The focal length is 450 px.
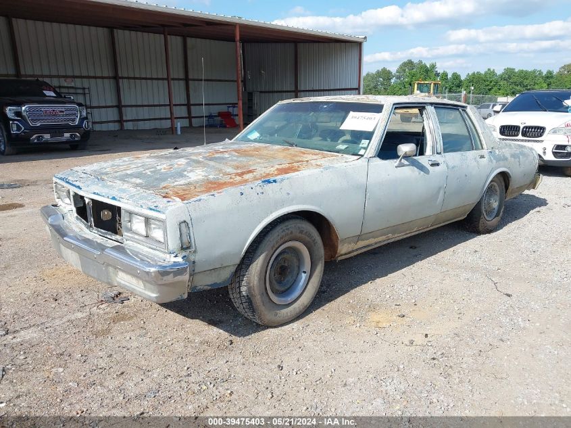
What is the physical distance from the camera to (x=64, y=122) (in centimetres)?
1181

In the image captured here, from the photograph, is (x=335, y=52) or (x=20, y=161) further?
(x=335, y=52)

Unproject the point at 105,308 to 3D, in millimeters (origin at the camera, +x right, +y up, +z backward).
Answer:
(-1396, -732, -3445)

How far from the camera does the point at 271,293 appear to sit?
3.11 meters

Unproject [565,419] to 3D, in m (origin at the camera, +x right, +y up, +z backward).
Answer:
(1.47, -1.08, -2.34)

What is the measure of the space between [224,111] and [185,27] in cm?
694

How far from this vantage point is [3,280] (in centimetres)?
389

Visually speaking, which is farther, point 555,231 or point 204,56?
point 204,56

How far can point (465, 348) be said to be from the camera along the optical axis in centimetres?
300

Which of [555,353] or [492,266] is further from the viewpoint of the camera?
[492,266]

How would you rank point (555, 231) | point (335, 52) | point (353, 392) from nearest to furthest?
point (353, 392), point (555, 231), point (335, 52)

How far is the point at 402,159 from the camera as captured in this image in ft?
12.7

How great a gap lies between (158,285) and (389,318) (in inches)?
69.7

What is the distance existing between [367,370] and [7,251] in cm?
386

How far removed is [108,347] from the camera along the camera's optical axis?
116 inches

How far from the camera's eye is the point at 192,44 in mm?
23125

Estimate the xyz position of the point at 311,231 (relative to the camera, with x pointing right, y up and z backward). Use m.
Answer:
(0.19, -0.13, -3.25)

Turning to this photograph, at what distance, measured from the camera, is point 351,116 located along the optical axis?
409cm

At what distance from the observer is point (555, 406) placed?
2445mm

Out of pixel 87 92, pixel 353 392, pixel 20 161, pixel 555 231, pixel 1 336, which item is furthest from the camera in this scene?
pixel 87 92

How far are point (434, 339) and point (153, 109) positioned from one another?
21286mm

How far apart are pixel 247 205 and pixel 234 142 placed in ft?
6.02

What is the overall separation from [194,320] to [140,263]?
2.98 ft
